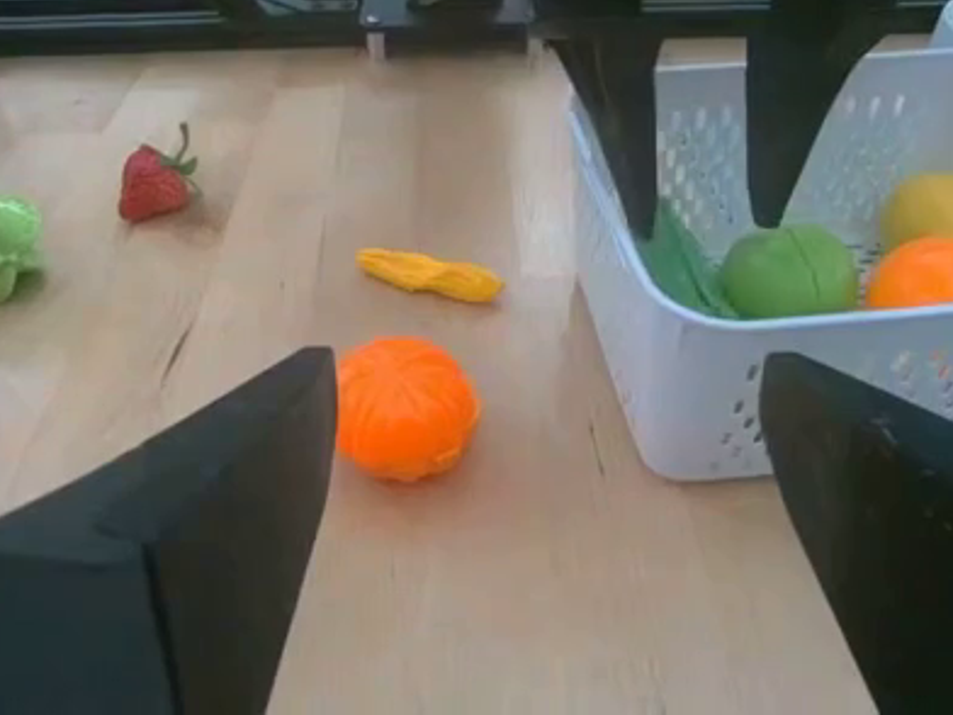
If something moved straight from the lens to each object at the same pace, which trip, to the orange toy fruit at (409, 407) or the strawberry at (156, 176), would be quicker?
Answer:
the orange toy fruit
If the column index for the orange toy fruit at (409, 407) were accidentally copied from the strawberry at (156, 176), would it be too large or too small, with columns numbered left to right?
Answer:
too small
Going by the picture, should the strawberry at (156, 176) be shifted right or left to make it more off-centre?
Answer:
left
Suppose the image is rotated 180 degrees. Which of the strawberry at (156, 176) or the orange toy fruit at (409, 407) would end up nearer the bottom edge?
Answer:
the strawberry
